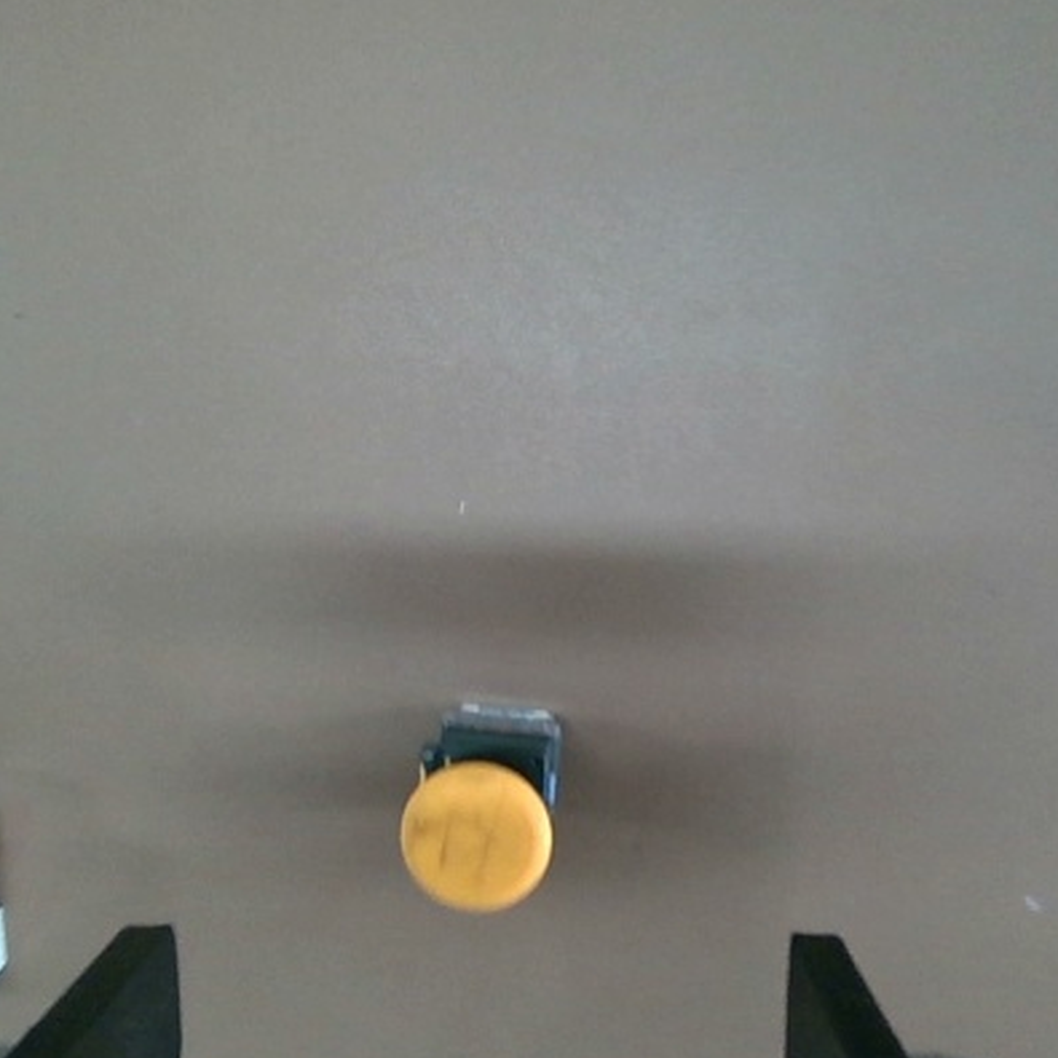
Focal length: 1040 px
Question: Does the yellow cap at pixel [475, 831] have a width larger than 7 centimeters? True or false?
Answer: false

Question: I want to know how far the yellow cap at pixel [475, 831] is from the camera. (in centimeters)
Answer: 26.4

